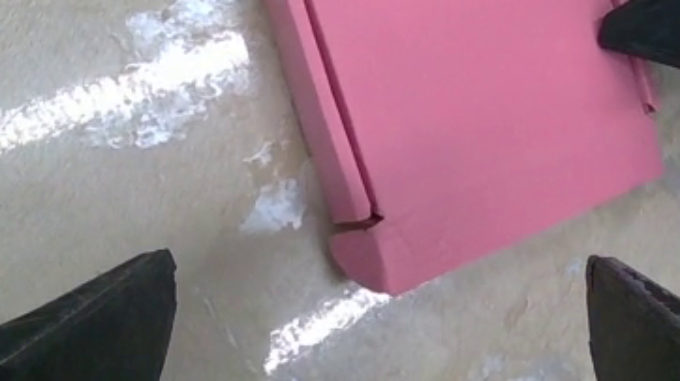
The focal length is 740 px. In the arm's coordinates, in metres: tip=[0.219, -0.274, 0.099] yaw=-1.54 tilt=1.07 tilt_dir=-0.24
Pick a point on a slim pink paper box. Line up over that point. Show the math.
Slim pink paper box: at (470, 121)
Spot straight below the gripper: (262, 272)
Error right in the picture ~ 0.059 m
Error up in the picture ~ 0.048 m
Picture right, in the arm's axes = (cos(yaw), sin(yaw)) = (cos(-1.54), sin(-1.54)) = (0.031, -1.000)
Picture up, in the arm's axes = (-sin(yaw), cos(yaw)) = (1.000, 0.031)
Move = error right * picture right + error up * picture up = 0.059 * (0.031, -1.000) + 0.048 * (1.000, 0.031) = (0.050, -0.058) m
Target = tip + move = (0.219, -0.274) + (0.050, -0.058) = (0.269, -0.332) m
Distance to move = sqrt(0.050**2 + (-0.058)**2) = 0.077 m
Lined up already (within 0.02 m)? 0.077 >= 0.02, so no
